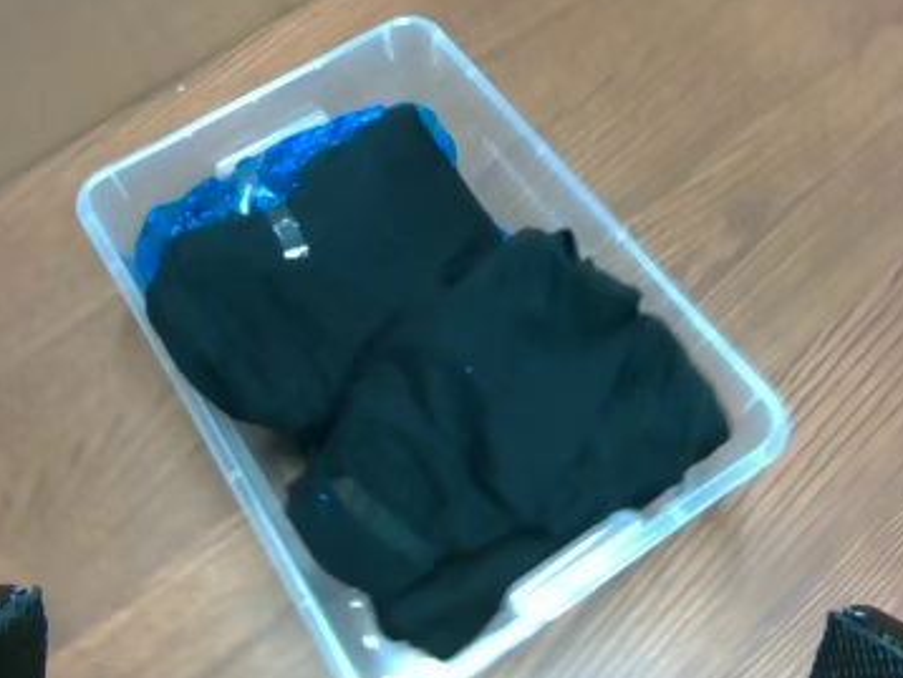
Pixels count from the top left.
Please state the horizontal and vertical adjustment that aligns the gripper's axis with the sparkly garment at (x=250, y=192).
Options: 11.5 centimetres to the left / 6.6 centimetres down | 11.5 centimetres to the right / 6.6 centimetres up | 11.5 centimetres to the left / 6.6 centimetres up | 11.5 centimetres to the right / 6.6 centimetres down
11.5 centimetres to the left / 6.6 centimetres down
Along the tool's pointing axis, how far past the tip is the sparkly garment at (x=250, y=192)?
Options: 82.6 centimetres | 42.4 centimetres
42.4 centimetres
